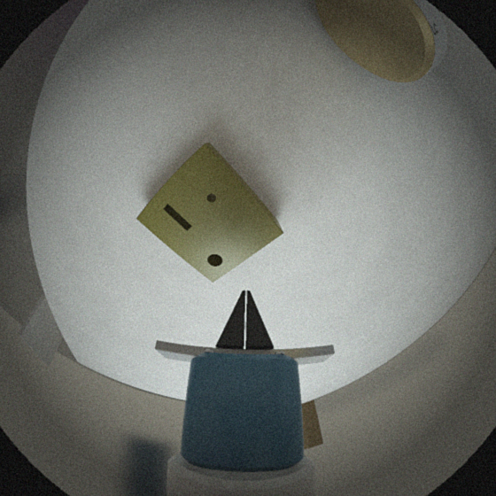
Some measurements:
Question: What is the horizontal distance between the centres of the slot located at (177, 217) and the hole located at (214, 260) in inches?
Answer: 1.7

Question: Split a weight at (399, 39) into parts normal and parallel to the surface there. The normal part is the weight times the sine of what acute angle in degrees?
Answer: 0

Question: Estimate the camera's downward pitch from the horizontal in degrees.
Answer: 56

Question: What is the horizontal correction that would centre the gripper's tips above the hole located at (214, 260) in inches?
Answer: 1.0

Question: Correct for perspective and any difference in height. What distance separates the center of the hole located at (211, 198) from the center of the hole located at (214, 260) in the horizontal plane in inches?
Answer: 2.0

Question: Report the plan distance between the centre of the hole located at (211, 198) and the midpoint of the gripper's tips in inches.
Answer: 2.4

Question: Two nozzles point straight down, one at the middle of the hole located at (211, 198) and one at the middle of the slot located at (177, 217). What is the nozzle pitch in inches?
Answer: 1.1

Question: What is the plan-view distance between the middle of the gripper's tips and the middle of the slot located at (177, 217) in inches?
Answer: 2.6

